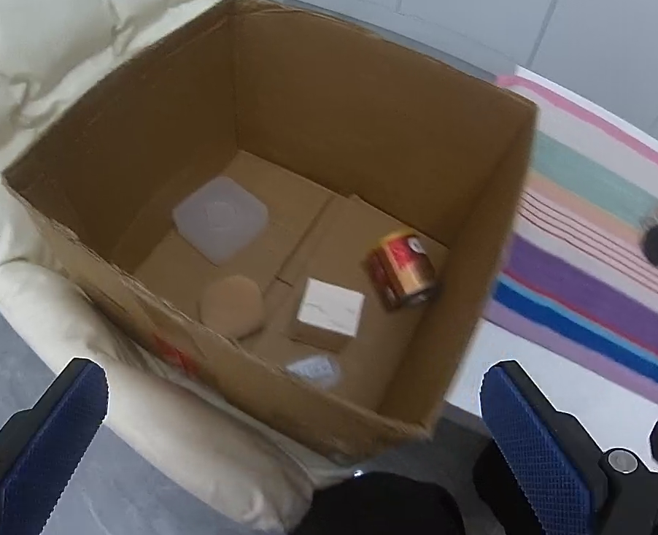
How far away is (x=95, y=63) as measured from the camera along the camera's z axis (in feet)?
1.410

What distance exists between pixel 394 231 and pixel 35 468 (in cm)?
45.7

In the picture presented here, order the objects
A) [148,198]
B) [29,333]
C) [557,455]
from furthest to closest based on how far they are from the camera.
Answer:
[148,198] → [29,333] → [557,455]

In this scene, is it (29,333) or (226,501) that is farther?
(29,333)

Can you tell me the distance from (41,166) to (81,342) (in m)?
0.133

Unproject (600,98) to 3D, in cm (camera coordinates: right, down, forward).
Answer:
(87.5, -51.4, 116.7)

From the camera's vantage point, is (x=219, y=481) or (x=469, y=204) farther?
(x=469, y=204)

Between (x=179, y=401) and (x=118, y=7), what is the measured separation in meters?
0.436

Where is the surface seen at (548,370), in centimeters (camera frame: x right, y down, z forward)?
(21.6, 10.3, 39.6)

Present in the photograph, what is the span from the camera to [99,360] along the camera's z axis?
290 mm

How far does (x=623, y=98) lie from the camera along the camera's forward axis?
3.660ft

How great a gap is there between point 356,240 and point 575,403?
0.290 m

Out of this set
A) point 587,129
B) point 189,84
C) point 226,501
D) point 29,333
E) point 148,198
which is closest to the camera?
point 226,501

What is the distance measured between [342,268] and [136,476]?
1.878ft

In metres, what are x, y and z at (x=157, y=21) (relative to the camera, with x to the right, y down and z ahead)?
(-0.206, -0.299, 0.460)

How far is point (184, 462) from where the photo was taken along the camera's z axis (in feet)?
0.858

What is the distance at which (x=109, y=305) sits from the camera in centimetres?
31.9

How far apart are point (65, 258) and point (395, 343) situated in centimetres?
30.7

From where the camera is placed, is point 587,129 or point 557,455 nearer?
point 557,455

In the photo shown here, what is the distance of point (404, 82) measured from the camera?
361 mm

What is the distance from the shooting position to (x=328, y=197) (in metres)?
0.511

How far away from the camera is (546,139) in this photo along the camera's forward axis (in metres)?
0.544

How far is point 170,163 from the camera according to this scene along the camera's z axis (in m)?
0.426
